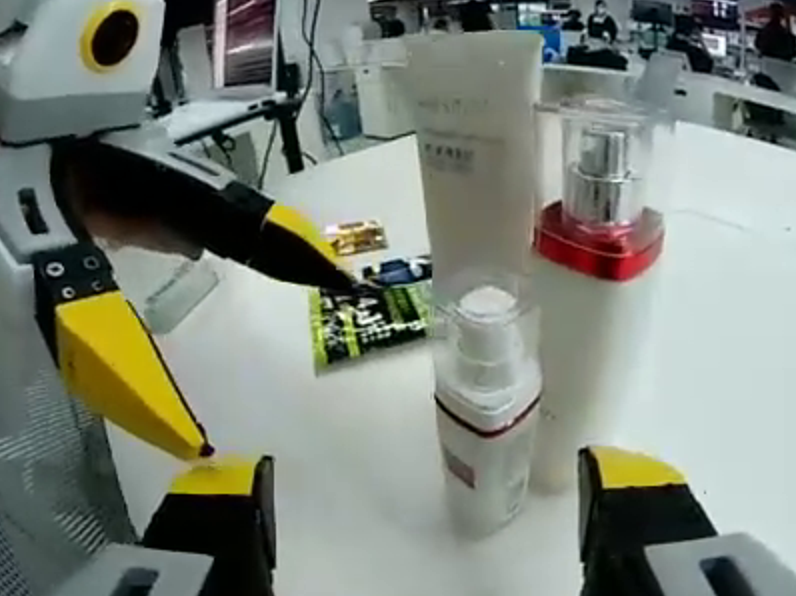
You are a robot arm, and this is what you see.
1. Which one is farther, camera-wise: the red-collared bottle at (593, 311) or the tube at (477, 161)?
tube
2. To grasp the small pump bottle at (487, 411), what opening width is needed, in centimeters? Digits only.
3.3
